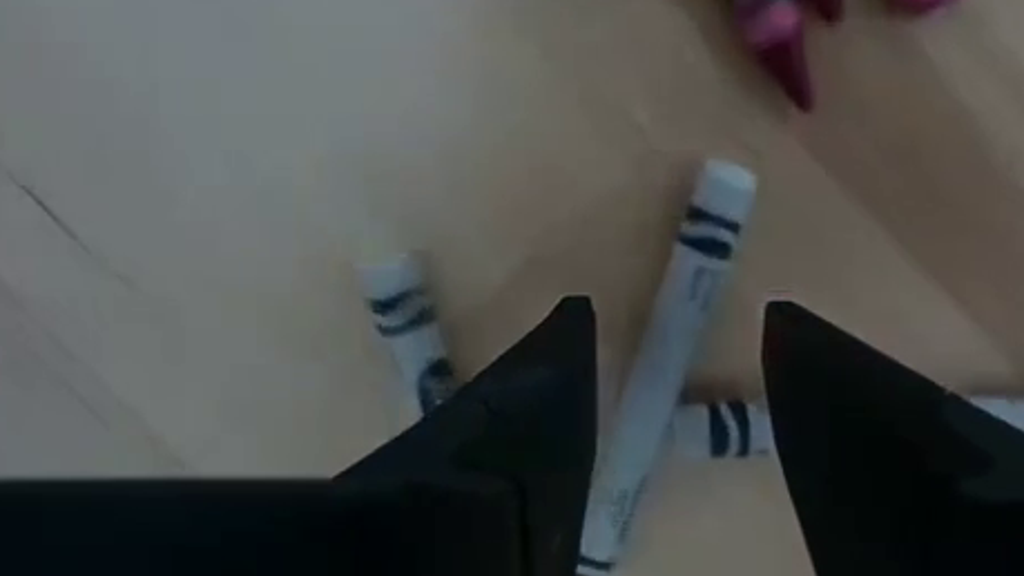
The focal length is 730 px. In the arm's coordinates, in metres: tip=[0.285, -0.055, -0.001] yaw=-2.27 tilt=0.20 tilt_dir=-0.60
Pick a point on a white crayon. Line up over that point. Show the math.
White crayon: at (670, 329)
Going straight down, the gripper lands at: (689, 308)
Error right in the image ≈ -0.002 m
Error up in the image ≈ -0.003 m
Image right, in the arm's axes = (cos(yaw), sin(yaw)) = (cos(-2.27), sin(-2.27)) = (-0.644, -0.765)
Image up, in the arm's axes = (-sin(yaw), cos(yaw)) = (0.765, -0.644)
Move = error right × image right + error up × image up = -0.002 × (-0.644, -0.765) + (-0.003) × (0.765, -0.644) = (-0.001, 0.003) m
Target = tip + move = (0.285, -0.055) + (-0.001, 0.003) = (0.284, -0.052) m
Length of the move = √((-0.001)² + 0.003²) = 0.003 m
Lined up to begin with (within 0.02 m)? 0.003 < 0.02, so yes
